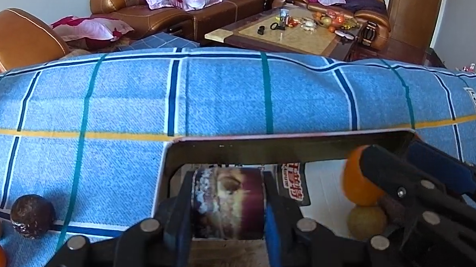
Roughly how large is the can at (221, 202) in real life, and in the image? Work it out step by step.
Physical size ~ 2.9 cm
Endpoints: (191, 201), (265, 204)
Apparent size = sqrt((265 - 191)**2 + (204 - 201)**2) = 74 px
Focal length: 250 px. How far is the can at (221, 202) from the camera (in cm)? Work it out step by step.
Distance from the camera = focal length * physical size / apparent size = 250 * 2.9 / 74 = 9.8 cm
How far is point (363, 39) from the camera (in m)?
2.543
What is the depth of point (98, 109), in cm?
18.9
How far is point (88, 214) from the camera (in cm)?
14.7
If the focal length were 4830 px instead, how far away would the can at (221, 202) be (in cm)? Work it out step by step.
Distance from the camera = focal length * physical size / apparent size = 4830 * 2.9 / 74 = 189.3 cm
